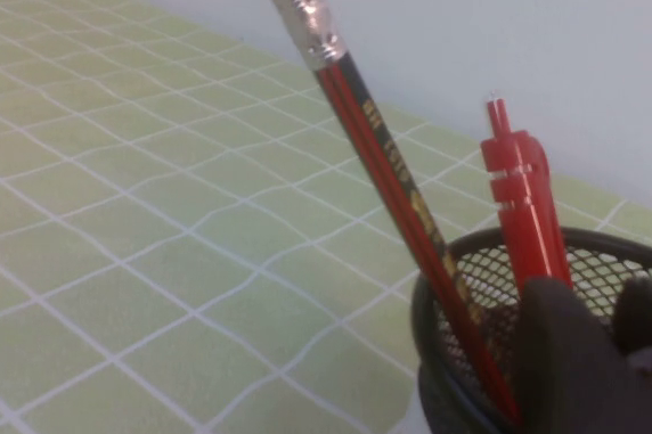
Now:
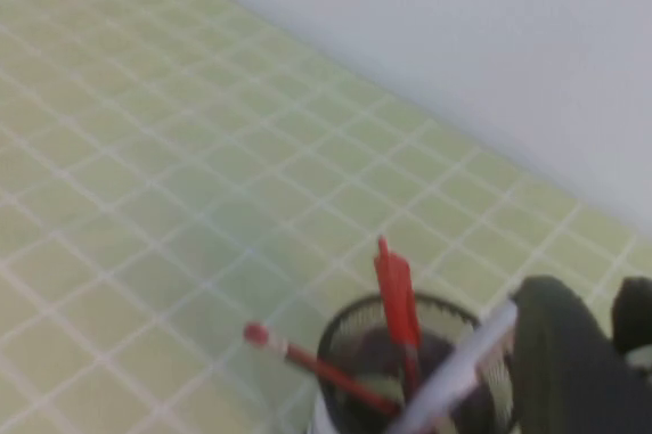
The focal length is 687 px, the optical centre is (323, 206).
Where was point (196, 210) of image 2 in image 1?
[186, 224]
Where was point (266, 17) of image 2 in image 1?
[278, 55]
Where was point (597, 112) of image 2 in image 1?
out of view
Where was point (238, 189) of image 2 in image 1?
[245, 204]
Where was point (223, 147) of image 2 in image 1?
[226, 162]
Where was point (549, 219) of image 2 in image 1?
out of view
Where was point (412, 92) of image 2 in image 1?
[460, 116]
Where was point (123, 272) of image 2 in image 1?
[70, 294]
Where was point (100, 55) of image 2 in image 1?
[77, 75]
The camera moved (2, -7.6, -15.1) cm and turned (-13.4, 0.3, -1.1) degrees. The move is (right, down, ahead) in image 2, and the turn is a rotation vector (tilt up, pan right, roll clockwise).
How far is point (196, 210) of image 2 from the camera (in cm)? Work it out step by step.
Same point in image 1: (186, 224)
Lens distortion: small
Corrected for the turn = (186, 224) rotated by (13.4, -0.3, 1.1) degrees = (180, 58)
Disparity in y = 58 - 210 = -152 px
Pixels from centre = 58 - 206 = -148 px
Depth = (focal length * move down - pixels from centre * move ahead) / disparity = (687 * (-7.6) - (-148) * (-15.1)) / (-152) = (-5221.2 - 2234.8) / (-152) = -7456 / (-152) = 49.1 cm
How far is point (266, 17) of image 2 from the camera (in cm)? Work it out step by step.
Same point in image 1: (278, 55)
Lens distortion: small
Corrected for the turn = (278, 55) rotated by (13.4, -0.3, 1.1) degrees = (275, -127)
Disparity in y = -127 - 17 = -144 px
Pixels from centre = -127 - 206 = -333 px
Depth = (focal length * move down - pixels from centre * move ahead) / disparity = (687 * (-7.6) - (-333) * (-15.1)) / (-144) = (-5221.2 - 5028.3) / (-144) = -10249.5 / (-144) = 71.2 cm
